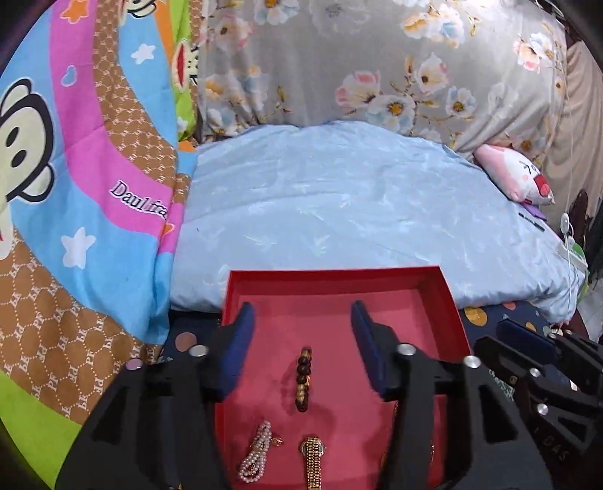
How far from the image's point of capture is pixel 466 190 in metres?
0.609

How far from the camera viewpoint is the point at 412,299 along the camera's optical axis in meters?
0.267

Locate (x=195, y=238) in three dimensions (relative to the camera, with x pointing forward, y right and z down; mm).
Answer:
(330, -163, -10)

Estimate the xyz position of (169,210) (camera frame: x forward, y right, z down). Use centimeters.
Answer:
(34.5, -22.5, -5.9)

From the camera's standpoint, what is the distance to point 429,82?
66.6cm

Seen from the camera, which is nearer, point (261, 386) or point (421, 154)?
point (261, 386)

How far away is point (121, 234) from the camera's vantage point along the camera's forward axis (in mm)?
255

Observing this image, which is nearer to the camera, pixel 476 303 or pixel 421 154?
pixel 476 303

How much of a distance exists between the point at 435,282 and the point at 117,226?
1.432 ft

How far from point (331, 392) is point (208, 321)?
17.5 cm

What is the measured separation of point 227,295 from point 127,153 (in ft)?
1.136

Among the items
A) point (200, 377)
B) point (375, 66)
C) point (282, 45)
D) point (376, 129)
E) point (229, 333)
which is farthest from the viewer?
point (376, 129)

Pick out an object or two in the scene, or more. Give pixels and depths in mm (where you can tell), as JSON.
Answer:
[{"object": "pearl bracelet", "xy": [258, 447]}, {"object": "pink plush", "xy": [516, 181]}, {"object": "red tray", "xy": [339, 277], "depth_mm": 243}, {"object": "light blue quilt", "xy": [358, 211], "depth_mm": 424}, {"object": "colourful monkey-print blanket", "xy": [75, 188]}, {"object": "dark bead bracelet", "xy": [303, 378]}]

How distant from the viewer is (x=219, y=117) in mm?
819

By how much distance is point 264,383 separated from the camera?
19.6 centimetres

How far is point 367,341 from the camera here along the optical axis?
0.290 feet

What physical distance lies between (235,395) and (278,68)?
3.145 feet

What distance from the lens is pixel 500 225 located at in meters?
0.452
